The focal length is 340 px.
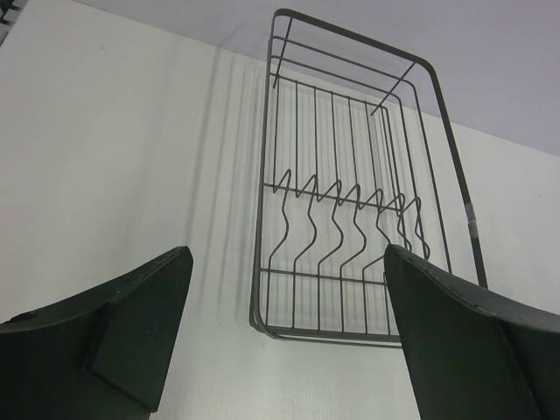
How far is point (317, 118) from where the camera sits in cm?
53.1

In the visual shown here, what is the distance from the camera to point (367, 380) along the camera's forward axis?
38.8cm

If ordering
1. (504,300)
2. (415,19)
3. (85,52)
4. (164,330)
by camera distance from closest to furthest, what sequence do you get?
1. (504,300)
2. (164,330)
3. (85,52)
4. (415,19)

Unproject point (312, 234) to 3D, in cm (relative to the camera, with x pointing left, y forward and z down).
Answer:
(-3.6, 44.0, 3.1)

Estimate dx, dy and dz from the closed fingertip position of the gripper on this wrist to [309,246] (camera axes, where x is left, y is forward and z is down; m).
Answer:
(-0.030, 0.275, 0.025)

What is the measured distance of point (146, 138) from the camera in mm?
420

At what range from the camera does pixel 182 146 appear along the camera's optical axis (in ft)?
1.416

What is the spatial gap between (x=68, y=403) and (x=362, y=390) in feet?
1.229

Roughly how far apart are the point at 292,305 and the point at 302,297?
0.015m

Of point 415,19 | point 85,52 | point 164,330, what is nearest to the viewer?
point 164,330

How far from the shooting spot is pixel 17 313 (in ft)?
0.998

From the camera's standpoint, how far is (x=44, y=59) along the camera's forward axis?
0.417m

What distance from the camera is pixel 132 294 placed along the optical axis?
95mm

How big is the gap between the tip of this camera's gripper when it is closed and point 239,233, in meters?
0.265

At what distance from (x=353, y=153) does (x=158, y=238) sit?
1.015 ft

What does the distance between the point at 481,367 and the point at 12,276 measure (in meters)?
0.383

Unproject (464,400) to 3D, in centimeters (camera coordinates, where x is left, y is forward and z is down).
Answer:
(-4.3, 8.2, 4.6)

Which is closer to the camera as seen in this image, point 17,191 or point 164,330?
point 164,330

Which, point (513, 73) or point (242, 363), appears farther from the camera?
point (513, 73)

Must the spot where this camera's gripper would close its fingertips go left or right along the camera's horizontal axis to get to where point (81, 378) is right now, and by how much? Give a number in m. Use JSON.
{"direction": "left", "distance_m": 0.045}

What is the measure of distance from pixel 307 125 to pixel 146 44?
0.258 m

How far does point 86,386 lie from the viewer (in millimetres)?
74

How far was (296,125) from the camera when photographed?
20.06 inches

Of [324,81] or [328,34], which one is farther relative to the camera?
[324,81]

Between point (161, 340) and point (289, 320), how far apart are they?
11.14 inches

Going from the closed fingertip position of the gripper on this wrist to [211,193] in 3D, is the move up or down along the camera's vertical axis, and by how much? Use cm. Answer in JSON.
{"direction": "up", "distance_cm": 3.9}

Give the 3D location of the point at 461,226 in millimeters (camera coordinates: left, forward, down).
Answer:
(-284, 544, 25)
